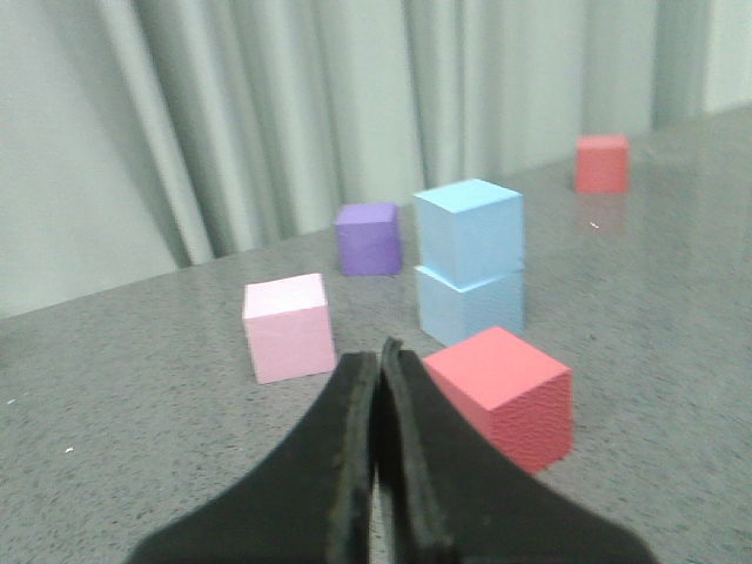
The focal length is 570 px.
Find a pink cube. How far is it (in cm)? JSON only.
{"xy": [286, 311], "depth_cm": 42.7}
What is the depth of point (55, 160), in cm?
59.4
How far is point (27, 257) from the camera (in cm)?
61.5
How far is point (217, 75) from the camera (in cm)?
65.6
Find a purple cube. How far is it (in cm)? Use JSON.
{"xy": [369, 241], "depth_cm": 59.0}
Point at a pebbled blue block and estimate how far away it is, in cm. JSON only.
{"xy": [471, 220], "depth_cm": 41.1}
